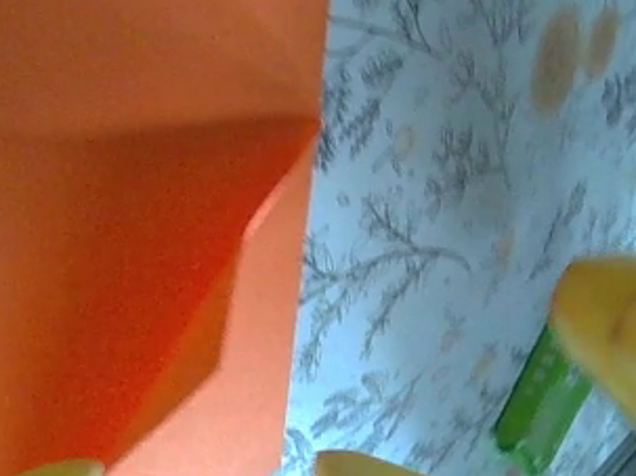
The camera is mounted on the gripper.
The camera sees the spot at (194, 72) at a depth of 15.2 centimetres.
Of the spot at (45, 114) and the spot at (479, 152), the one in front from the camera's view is the spot at (45, 114).
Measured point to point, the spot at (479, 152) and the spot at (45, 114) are 16.8 centimetres apart.
